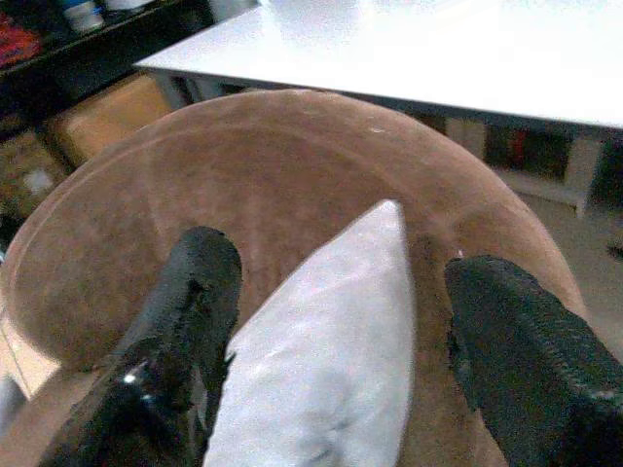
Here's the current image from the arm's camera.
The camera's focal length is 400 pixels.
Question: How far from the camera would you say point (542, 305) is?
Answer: 0.070 meters

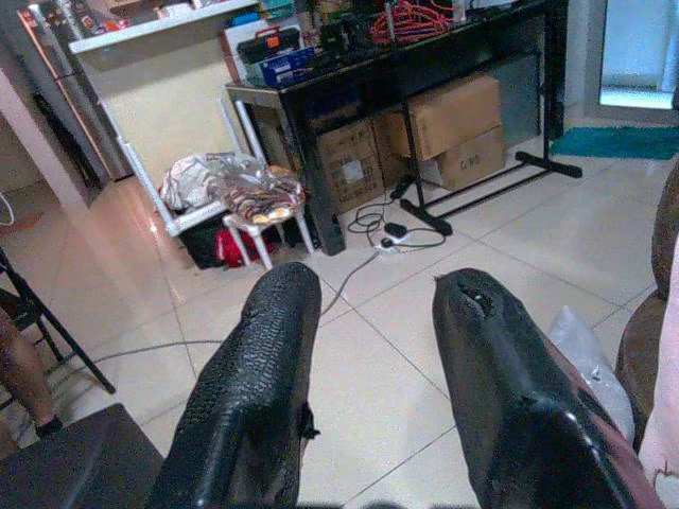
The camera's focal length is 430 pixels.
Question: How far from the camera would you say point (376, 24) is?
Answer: 1.509 meters

